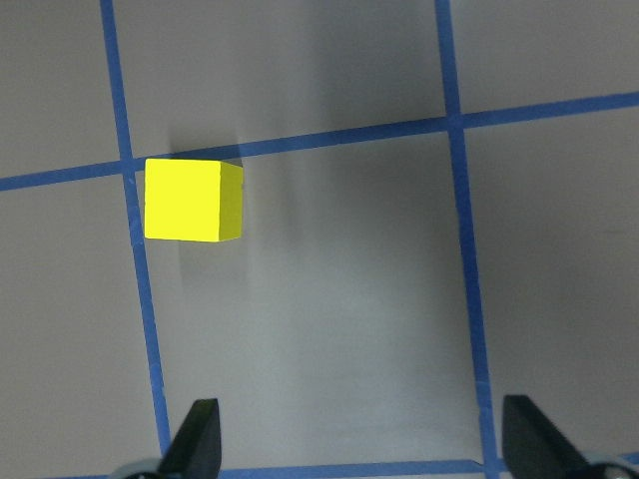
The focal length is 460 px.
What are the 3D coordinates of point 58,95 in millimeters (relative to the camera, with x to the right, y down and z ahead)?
(-200, -111, 350)

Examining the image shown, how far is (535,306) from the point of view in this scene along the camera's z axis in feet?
1.037

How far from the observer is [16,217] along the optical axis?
0.359 meters

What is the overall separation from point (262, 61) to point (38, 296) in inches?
9.85

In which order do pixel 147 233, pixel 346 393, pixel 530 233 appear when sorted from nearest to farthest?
pixel 147 233, pixel 530 233, pixel 346 393

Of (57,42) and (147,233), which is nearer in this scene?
(147,233)

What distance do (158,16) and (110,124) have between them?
86 mm

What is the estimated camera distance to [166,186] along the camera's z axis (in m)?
0.291

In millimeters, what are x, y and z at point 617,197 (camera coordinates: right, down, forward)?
(196, -29, 306)

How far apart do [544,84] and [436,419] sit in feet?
0.792

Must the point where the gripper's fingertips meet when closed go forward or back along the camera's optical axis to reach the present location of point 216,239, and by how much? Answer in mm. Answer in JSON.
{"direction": "forward", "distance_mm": 128}

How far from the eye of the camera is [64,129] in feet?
1.151

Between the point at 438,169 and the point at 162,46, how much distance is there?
8.62 inches

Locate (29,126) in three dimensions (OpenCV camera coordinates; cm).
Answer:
(-22.4, -8.8, 35.4)

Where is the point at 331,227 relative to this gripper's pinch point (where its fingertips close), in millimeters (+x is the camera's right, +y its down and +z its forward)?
(-5, -68, 170)

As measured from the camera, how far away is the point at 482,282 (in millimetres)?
320

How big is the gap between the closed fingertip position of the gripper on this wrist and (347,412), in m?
0.188

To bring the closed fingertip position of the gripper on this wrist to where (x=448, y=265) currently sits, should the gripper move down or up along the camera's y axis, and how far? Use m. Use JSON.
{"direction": "up", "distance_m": 0.040}

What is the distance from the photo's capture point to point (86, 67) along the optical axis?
0.346m

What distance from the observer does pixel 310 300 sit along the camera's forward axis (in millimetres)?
335

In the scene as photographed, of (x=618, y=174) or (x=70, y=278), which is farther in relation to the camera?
(x=70, y=278)

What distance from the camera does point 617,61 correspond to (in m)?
0.302

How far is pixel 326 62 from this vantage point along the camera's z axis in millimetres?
325

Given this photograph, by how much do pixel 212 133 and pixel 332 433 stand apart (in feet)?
0.776

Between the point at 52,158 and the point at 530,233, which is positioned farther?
the point at 52,158

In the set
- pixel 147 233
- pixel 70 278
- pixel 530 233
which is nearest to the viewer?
pixel 147 233

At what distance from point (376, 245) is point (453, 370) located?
0.103 metres
